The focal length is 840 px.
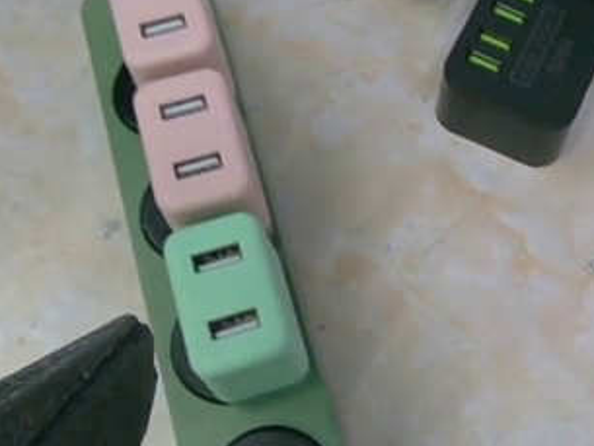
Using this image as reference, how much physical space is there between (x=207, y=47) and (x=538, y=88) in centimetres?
11.2

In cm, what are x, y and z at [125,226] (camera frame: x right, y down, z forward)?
(-5.8, 0.1, 30.8)

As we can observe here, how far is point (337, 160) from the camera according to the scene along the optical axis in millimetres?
309

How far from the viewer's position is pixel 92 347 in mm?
131

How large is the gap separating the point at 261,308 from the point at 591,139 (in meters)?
0.156

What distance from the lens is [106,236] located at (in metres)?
0.308

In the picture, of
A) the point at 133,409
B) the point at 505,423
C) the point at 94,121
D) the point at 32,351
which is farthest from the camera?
the point at 94,121

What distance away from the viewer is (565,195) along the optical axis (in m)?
0.295

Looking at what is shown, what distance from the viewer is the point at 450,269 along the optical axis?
0.290 m

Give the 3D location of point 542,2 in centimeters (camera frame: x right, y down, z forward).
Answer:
(8.7, -7.8, 28.9)

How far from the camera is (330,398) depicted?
0.254 m

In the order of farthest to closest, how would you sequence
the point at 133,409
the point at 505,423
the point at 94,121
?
the point at 94,121 → the point at 505,423 → the point at 133,409

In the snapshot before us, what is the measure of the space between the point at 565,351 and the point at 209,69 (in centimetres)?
14.8

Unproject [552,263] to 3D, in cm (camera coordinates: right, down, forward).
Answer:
(9.0, 1.4, 28.7)

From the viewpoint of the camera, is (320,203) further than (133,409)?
Yes

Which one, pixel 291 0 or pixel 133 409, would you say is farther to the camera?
pixel 291 0

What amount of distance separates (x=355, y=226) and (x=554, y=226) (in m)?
0.071

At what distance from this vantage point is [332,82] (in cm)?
32.0

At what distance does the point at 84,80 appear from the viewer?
0.330 m

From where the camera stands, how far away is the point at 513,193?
0.975 feet

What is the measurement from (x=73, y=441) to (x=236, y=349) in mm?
91

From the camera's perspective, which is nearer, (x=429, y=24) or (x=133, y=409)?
(x=133, y=409)

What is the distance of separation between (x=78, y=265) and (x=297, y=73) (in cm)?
10.4
